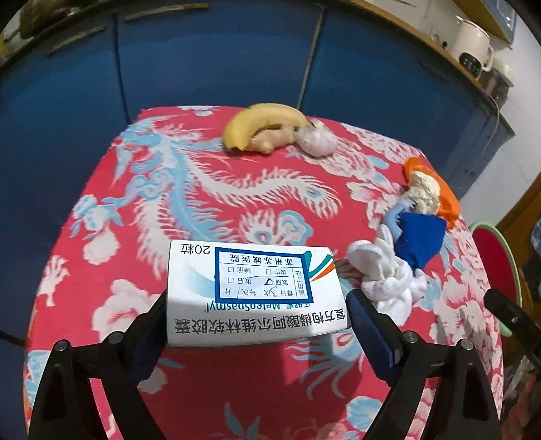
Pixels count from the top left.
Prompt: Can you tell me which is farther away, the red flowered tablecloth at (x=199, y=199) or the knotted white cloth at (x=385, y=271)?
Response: the red flowered tablecloth

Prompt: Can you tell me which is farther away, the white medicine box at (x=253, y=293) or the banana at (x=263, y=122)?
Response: the banana

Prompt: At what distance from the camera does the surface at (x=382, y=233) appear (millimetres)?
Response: 150 mm

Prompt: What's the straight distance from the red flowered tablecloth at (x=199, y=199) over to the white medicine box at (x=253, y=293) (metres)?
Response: 0.137 m

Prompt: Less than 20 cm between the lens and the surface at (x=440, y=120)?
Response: no

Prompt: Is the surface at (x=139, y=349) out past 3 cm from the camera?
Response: yes

